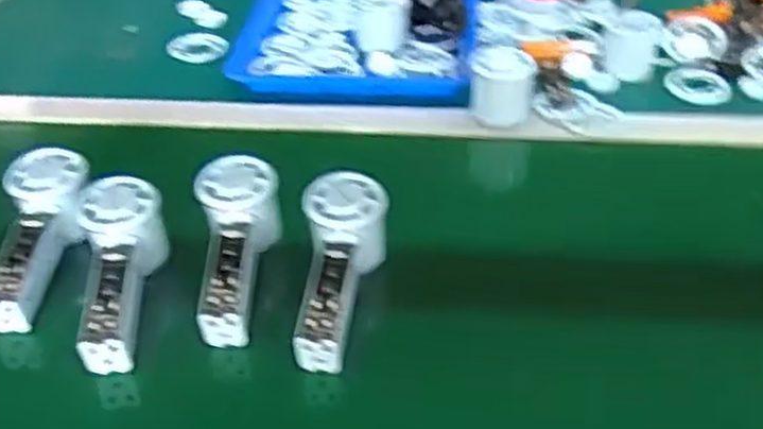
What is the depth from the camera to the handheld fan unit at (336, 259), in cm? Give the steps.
Edges: (347, 170), (333, 374)
Physical span parallel to the image plane ~ 14.6 cm
Span in the image = sqrt((347 - 333)**2 + (374 - 170)**2) = 204 px
Focal length ~ 840 px
Depth = focal length * physical span / span in the image = 840 * 14.6 / 204 = 60.1 cm
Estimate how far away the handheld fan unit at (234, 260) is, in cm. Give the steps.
Edges: (237, 154), (241, 347)
Physical span parallel to the image plane ~ 14.4 cm
Span in the image = sqrt((241 - 237)**2 + (347 - 154)**2) = 193 px
Depth = focal length * physical span / span in the image = 840 * 14.4 / 193 = 62.7 cm
